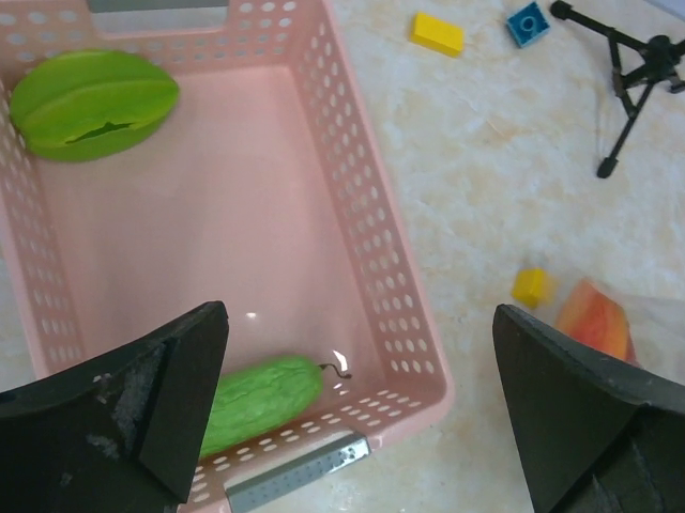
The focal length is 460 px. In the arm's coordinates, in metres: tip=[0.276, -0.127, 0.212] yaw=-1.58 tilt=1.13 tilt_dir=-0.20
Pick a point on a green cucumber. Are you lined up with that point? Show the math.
Green cucumber: pixel (264, 394)
Where the gripper would land if it went straight down: (254, 341)
Error right in the image ≈ 0.001 m
Error up in the image ≈ -0.034 m
Image right, in the arm's axes = (cos(yaw), sin(yaw)) = (cos(-1.58), sin(-1.58)) = (-0.009, -1.000)
Image up, in the arm's axes = (-sin(yaw), cos(yaw)) = (1.000, -0.009)
Move = error right * image right + error up * image up = 0.001 * (-0.009, -1.000) + (-0.034) * (1.000, -0.009) = (-0.034, -0.001) m
Target = tip + move = (0.276, -0.127) + (-0.034, -0.001) = (0.242, -0.128) m
Length of the move = sqrt((-0.034)^2 + (-0.001)^2) = 0.034 m
Lined up (within 0.02 m)? 0.034 >= 0.02, so no
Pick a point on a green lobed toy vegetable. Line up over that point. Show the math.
Green lobed toy vegetable: pixel (94, 98)
Where the gripper would land if it went straight down: (254, 341)
Error right in the image ≈ -0.109 m
Error up in the image ≈ 0.139 m
Image right, in the arm's axes = (cos(yaw), sin(yaw)) = (cos(-1.58), sin(-1.58)) = (-0.009, -1.000)
Image up, in the arm's axes = (-sin(yaw), cos(yaw)) = (1.000, -0.009)
Move = error right * image right + error up * image up = -0.109 * (-0.009, -1.000) + 0.139 * (1.000, -0.009) = (0.140, 0.108) m
Target = tip + move = (0.276, -0.127) + (0.140, 0.108) = (0.416, -0.019) m
Length of the move = sqrt(0.140^2 + 0.108^2) = 0.177 m
Lined up already (within 0.02 m)? 0.177 >= 0.02, so no
